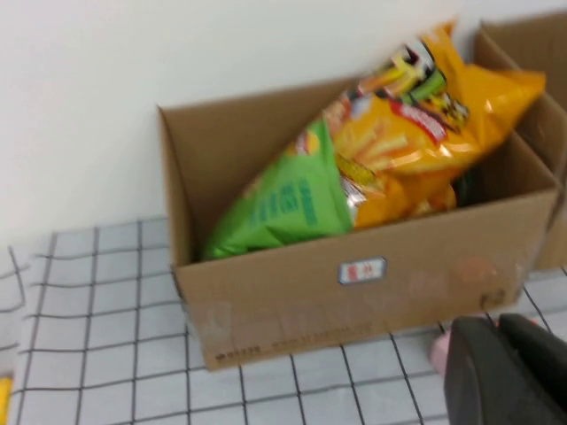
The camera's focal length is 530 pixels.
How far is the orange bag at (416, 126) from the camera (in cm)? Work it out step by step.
Actual size ~ 13.3 cm
Edges: (358, 81), (469, 167)
Size in the image = sqrt((469 - 358)**2 + (167 - 81)**2) = 140 px
Distance = focal length * actual size / size in the image = 530 * 13.3 / 140 = 50.4 cm
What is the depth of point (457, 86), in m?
0.473
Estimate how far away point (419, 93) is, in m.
0.486
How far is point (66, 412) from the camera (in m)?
0.479
